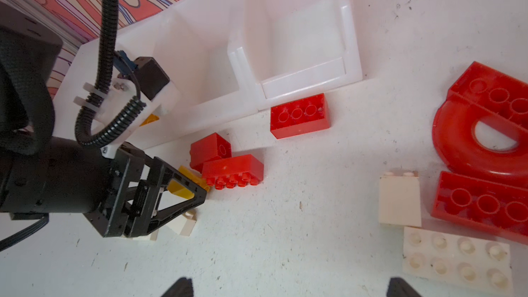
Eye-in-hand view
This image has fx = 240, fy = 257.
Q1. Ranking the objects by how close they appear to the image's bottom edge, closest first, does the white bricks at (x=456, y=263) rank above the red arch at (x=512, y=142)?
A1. yes

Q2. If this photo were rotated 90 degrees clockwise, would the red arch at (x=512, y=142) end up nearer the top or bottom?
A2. bottom

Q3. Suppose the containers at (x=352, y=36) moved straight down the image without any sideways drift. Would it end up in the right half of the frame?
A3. yes

